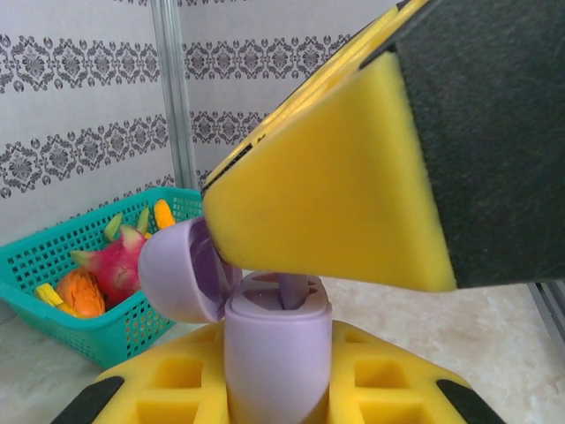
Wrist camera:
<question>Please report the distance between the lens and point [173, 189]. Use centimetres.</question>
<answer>68.2 centimetres from the camera.</answer>
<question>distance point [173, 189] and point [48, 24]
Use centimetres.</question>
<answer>About 31.9 centimetres, straight-line.</answer>
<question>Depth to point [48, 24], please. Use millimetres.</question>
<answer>495 millimetres or so.</answer>
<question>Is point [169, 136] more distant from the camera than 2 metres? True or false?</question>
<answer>False.</answer>
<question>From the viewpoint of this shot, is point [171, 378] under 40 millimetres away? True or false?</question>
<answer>False.</answer>
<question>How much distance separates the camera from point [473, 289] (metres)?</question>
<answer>0.534 metres.</answer>
